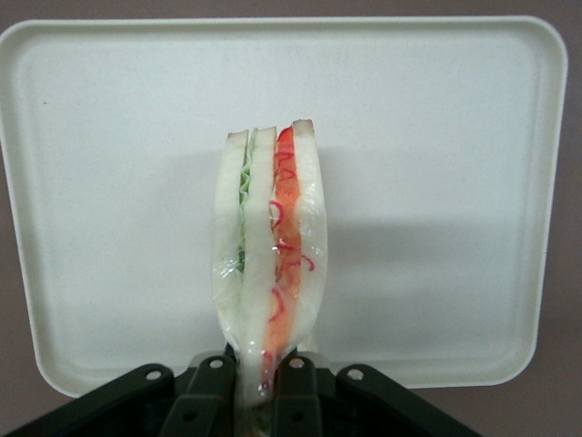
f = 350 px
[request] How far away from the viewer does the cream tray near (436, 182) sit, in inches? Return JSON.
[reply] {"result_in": 10.0}
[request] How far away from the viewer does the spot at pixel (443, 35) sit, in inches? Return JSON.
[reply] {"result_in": 9.4}
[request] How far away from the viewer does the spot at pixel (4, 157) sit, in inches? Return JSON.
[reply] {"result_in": 9.5}
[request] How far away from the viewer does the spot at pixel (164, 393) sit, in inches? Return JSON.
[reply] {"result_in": 4.2}
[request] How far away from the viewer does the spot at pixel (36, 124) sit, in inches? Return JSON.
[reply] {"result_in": 9.5}
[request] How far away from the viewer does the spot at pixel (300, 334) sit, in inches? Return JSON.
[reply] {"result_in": 5.4}
